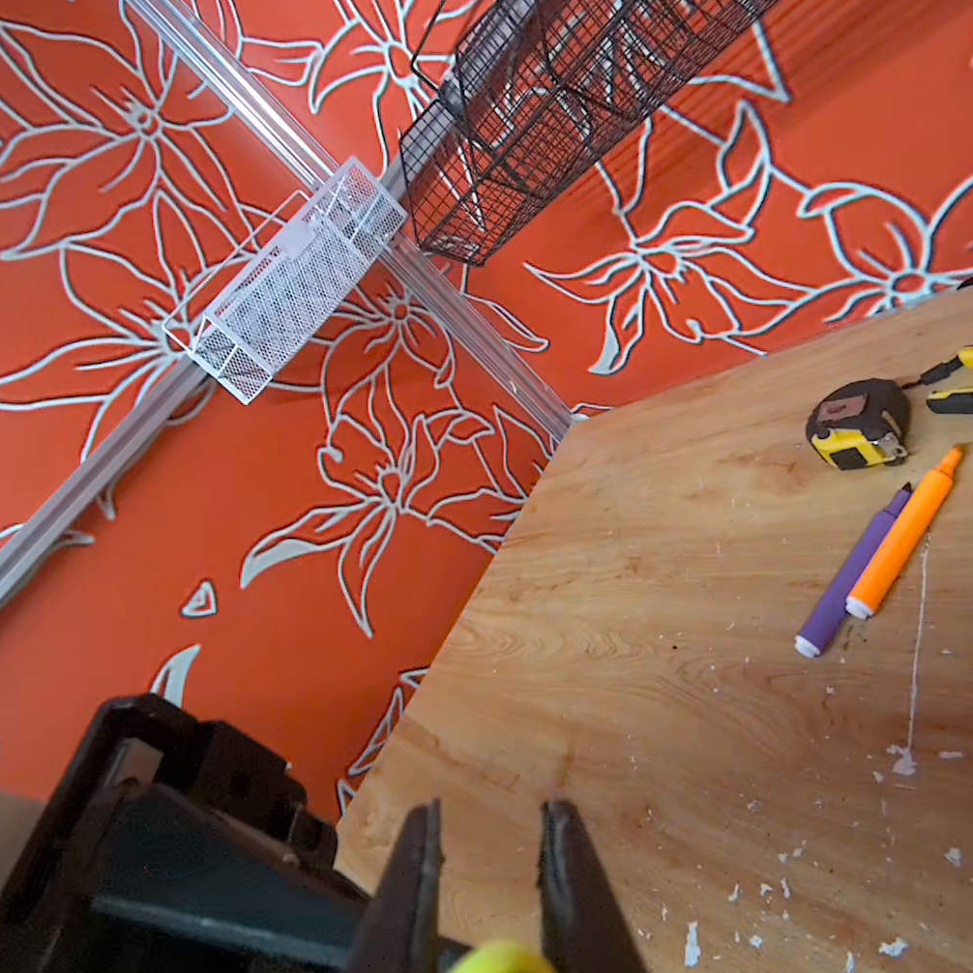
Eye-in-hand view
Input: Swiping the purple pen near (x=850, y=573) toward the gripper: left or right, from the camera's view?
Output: left
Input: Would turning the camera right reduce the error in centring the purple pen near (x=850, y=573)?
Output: yes
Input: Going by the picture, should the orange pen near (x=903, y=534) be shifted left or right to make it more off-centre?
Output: right
